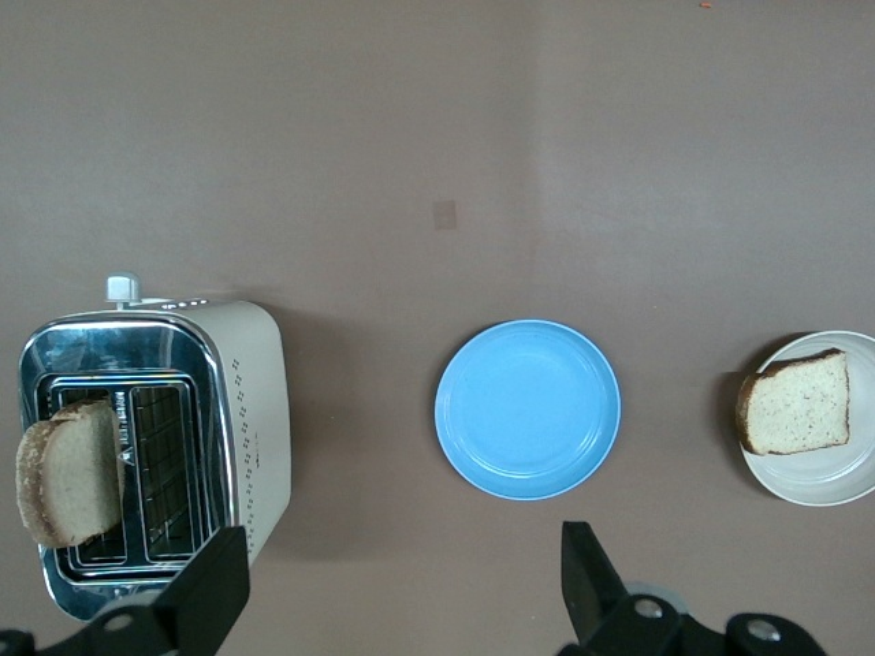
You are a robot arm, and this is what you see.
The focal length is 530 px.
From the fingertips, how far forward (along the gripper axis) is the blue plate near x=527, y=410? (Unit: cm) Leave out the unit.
41.2

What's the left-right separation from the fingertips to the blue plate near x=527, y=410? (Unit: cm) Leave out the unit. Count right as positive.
+10.3

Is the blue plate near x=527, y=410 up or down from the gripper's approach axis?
down

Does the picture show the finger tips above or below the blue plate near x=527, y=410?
below

